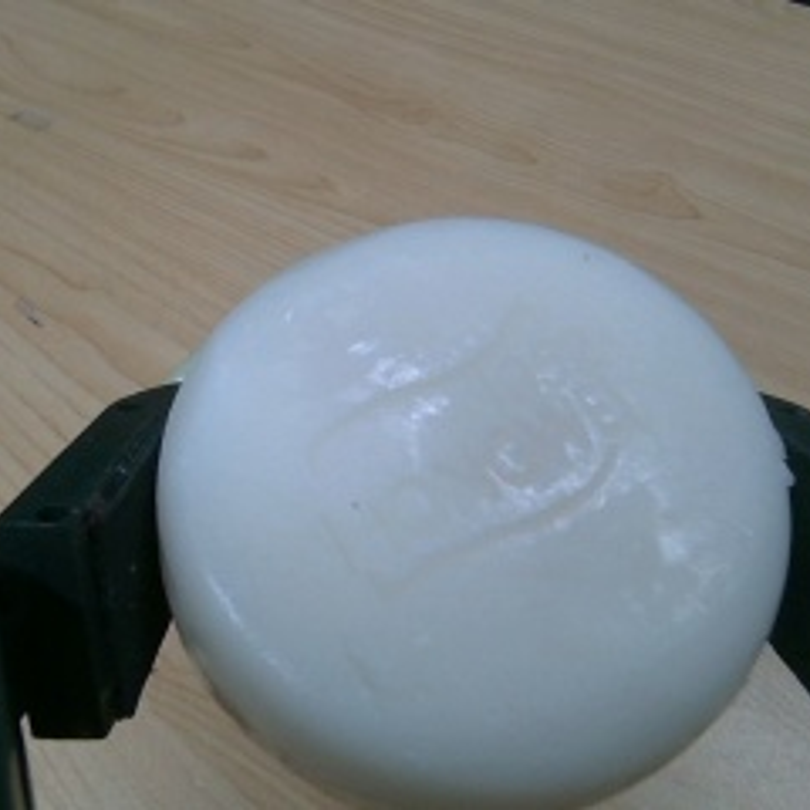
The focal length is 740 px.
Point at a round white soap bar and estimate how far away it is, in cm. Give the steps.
Location: (474, 480)
Edges: (160, 513), (788, 513)
Size in pixels = 788 − 160 = 628 px
Physical size ≈ 6.2 cm
Distance from the camera = focal length × physical size ÷ size in pixels = 740 × 6.2 ÷ 628 = 7.3 cm
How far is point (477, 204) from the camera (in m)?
0.282
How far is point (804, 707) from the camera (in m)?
0.171
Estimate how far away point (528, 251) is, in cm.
8.2
